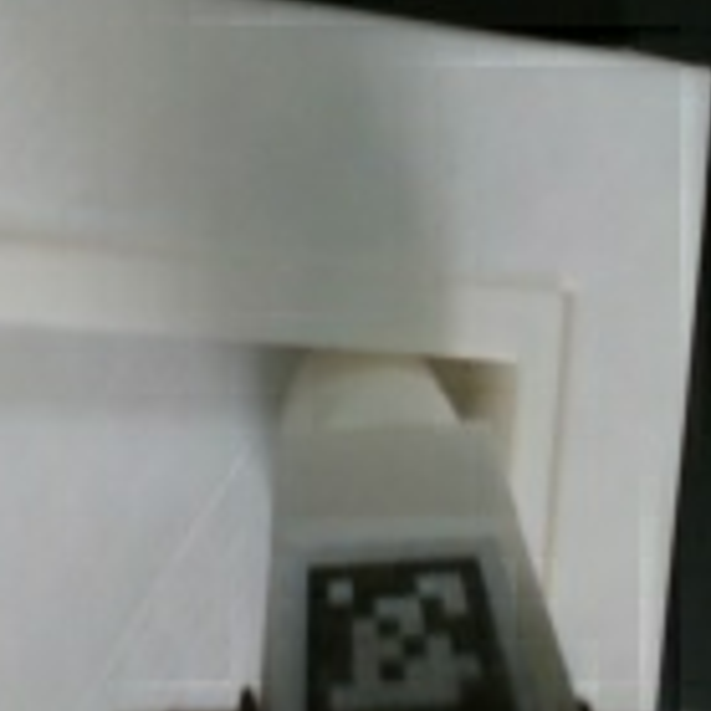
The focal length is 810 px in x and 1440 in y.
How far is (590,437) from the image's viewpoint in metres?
0.126

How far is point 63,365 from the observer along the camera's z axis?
5.46 inches

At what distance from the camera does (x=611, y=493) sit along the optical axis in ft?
0.420

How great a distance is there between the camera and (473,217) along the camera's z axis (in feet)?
0.388

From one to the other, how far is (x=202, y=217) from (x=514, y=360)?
0.048 metres

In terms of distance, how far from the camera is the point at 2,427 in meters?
0.139

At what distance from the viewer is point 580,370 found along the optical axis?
4.90 inches

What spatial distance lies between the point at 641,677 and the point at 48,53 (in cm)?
10.6

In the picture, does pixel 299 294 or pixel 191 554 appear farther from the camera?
pixel 191 554

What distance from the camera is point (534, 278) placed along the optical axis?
0.121m

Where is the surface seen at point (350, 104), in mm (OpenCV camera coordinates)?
(-1, -20, 113)

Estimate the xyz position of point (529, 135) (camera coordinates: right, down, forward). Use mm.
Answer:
(25, -18, 118)

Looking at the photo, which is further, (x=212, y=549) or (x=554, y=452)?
(x=212, y=549)

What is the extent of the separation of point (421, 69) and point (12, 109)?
0.181 feet

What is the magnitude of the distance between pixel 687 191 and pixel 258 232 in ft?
0.214

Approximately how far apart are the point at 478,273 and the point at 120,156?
0.052 meters

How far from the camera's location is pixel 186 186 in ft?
0.366

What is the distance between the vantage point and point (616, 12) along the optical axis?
14.6 centimetres

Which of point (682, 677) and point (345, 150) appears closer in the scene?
point (345, 150)

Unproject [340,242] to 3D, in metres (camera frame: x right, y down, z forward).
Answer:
(-0.002, -0.009, 0.116)

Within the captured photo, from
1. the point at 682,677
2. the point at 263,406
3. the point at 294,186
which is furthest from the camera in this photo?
the point at 682,677

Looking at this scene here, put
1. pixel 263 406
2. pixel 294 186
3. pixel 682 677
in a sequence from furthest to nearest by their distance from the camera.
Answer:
pixel 682 677 → pixel 263 406 → pixel 294 186

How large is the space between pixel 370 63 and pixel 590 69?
33 millimetres
